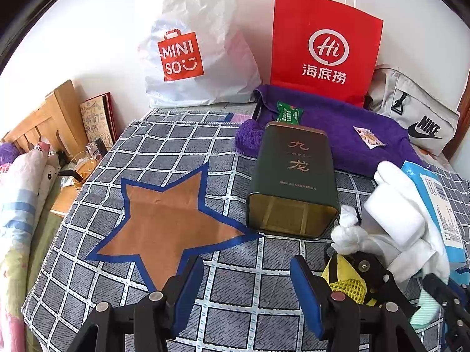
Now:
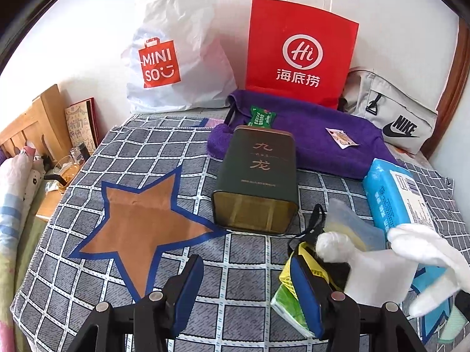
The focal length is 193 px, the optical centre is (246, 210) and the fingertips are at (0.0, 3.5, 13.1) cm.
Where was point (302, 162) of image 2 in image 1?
[336, 162]
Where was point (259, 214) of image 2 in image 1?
[292, 217]
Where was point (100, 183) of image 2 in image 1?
[119, 180]
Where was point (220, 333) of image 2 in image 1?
[252, 343]
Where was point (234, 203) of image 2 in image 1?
[267, 205]
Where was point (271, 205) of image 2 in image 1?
[304, 207]
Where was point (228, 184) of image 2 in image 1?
[265, 186]
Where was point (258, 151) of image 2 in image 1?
[294, 150]
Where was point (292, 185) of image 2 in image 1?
[331, 188]
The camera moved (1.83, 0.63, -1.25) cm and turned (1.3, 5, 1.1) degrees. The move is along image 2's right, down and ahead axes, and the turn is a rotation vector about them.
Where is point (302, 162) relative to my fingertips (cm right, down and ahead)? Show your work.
Same point in image 1: (336, 162)
Lens distortion: too large to triangulate
Depth ≈ 27.0 cm
Right of the camera ≈ 8.3 cm
Down from the camera ≈ -7.1 cm
Offset = (right, down, depth) − fingertips = (8.3, -7.1, 27.0) − (0.0, 3.5, 13.1) = (8.3, -10.6, 13.9) cm
Would closing now pinch that exact spot? no
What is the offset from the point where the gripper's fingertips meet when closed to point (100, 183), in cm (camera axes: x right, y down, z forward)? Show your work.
Same point in image 1: (119, 180)
Lens distortion: too large to triangulate
Depth ≈ 22.7 cm
Right of the camera ≈ -22.2 cm
Down from the camera ≈ -4.0 cm
Offset = (right, down, depth) − fingertips = (-22.2, -4.0, 22.7) − (0.0, 3.5, 13.1) = (-22.2, -7.5, 9.6) cm
Would closing now pinch that exact spot? no
